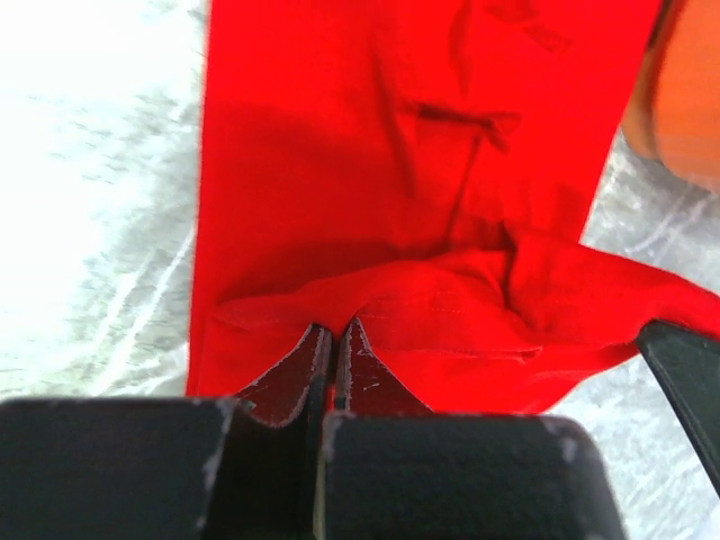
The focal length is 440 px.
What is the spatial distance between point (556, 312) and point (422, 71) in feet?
0.40

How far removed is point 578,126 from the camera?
0.25 meters

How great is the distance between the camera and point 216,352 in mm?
200

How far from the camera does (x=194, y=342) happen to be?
0.673ft

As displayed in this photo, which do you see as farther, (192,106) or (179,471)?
(192,106)

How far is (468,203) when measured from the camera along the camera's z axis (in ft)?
0.78

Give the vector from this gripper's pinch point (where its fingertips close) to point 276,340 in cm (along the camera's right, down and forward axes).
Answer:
(-3.0, 1.1, 4.1)

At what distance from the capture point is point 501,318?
0.19 m

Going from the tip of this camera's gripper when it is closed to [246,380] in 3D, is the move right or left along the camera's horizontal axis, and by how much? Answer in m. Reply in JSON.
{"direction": "left", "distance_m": 0.047}

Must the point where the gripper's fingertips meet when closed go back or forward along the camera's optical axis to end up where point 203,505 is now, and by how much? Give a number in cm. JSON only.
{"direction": "back", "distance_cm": 11.7}

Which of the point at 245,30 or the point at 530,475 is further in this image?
the point at 245,30

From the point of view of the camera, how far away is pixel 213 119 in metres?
0.18

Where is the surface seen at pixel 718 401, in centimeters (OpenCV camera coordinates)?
(14.6, 5.2, 17.7)

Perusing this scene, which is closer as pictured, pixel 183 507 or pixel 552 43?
pixel 183 507

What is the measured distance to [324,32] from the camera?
0.18 m

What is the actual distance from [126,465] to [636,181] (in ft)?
1.15

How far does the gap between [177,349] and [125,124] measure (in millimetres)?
101

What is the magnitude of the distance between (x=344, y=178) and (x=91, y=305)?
0.12 meters

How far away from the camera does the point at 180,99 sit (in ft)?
0.57

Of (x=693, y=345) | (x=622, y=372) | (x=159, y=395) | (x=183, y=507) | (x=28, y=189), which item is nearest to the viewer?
(x=183, y=507)

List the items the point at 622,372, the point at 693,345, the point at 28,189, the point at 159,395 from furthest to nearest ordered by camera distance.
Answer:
the point at 622,372 > the point at 159,395 > the point at 693,345 > the point at 28,189

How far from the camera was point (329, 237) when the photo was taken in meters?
0.21

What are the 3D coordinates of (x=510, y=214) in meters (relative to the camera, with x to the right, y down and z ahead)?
(0.086, -0.033, 0.248)

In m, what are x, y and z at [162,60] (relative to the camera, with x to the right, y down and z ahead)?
(-0.075, -0.081, 0.167)

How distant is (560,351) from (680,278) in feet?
0.19

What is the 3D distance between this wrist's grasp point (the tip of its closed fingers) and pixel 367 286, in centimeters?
2.3
